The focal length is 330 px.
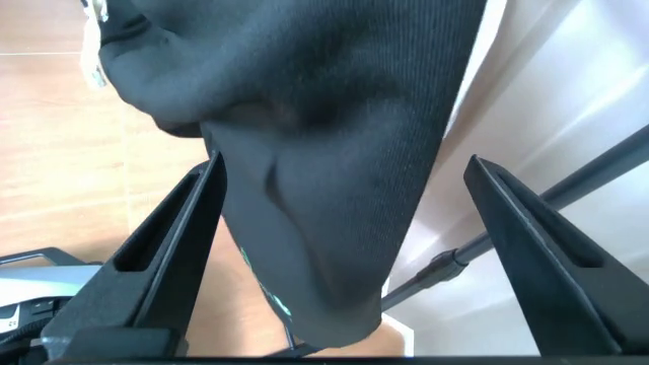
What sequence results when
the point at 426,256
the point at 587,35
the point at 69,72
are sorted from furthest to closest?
the point at 69,72 → the point at 426,256 → the point at 587,35

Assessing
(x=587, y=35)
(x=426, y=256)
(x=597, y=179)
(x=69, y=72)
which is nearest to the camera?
(x=597, y=179)

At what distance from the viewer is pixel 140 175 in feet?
3.847

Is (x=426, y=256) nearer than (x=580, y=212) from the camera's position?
No

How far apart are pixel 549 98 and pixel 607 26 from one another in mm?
123

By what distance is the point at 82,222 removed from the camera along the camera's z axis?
103.9 cm

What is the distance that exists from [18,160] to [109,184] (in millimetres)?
293

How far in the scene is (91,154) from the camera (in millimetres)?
1164

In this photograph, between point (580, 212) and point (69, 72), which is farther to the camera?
point (69, 72)

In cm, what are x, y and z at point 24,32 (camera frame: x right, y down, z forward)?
(-125.9, -63.3, 136.1)

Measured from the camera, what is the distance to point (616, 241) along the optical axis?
1.702ft

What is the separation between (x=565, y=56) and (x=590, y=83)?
0.059 meters

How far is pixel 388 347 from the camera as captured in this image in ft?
3.701

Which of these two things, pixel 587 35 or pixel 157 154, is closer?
pixel 587 35

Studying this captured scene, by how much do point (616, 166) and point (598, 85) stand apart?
14.82 inches

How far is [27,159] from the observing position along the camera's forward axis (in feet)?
3.588

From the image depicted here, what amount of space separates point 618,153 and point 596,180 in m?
0.026

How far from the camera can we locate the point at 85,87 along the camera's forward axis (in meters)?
1.300

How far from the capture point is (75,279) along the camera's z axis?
29.70 inches

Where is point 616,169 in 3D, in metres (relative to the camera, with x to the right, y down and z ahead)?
(0.211, -0.010, 0.233)

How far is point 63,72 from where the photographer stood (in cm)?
131.0

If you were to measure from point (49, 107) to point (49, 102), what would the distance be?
0.090ft

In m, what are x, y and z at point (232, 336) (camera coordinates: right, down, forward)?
(-0.290, 0.488, 1.039)
